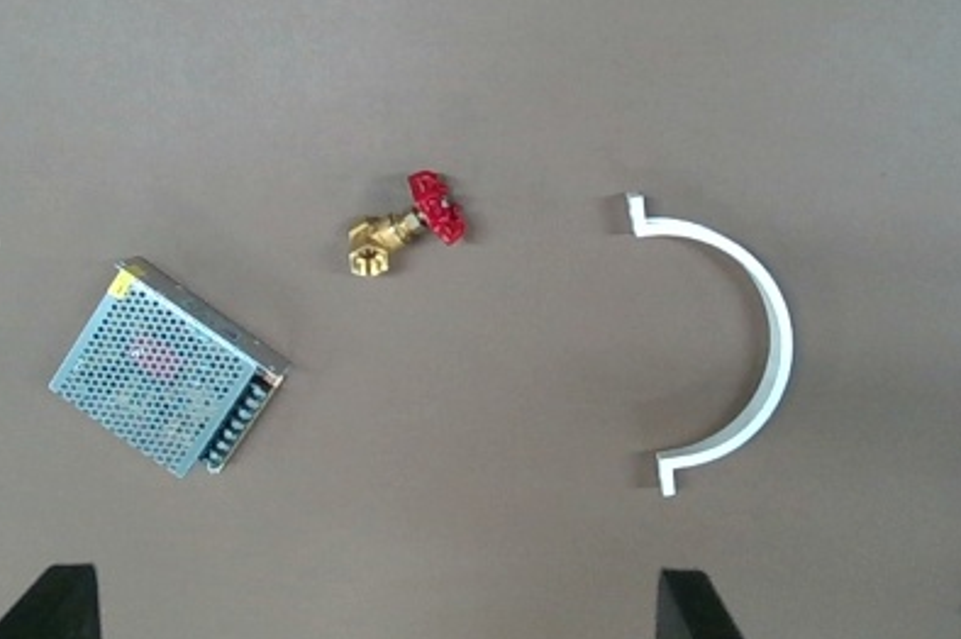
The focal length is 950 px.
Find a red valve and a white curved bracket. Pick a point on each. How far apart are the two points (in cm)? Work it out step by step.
Red valve: at (432, 198), depth ~ 58.3 cm
White curved bracket: at (740, 430), depth ~ 60.9 cm
Difference across the image ~ 24.7 cm
Depth difference = 60.9 - 58.3 = 2.6 cm
Total distance = sqrt(difference across the image**2 + depth difference**2) = sqrt(24.7**2 + 2.6**2) = 24.8 cm
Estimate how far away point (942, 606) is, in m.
0.64
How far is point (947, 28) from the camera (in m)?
0.58
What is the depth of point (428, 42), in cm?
61.1
